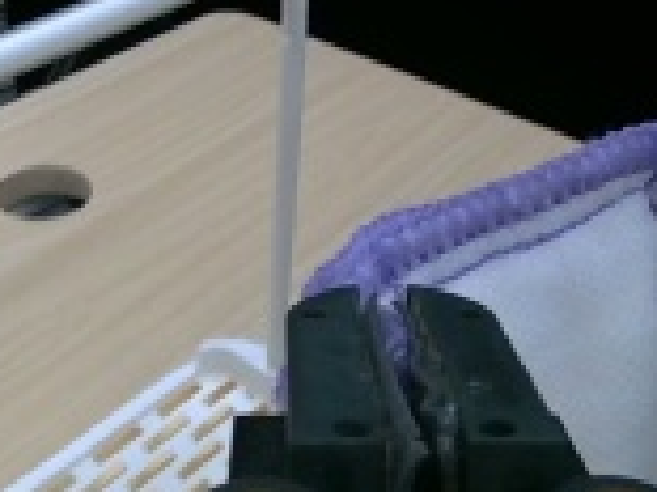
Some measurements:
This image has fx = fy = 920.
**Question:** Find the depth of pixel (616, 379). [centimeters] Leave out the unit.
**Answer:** 12.9

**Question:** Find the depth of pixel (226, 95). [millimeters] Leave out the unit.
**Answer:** 573

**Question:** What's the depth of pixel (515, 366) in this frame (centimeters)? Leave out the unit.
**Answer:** 8.6

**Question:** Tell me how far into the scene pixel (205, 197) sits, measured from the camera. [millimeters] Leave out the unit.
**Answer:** 486

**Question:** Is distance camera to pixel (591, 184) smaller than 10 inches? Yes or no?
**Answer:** Yes.

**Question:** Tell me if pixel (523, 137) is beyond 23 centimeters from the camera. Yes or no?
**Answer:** Yes.

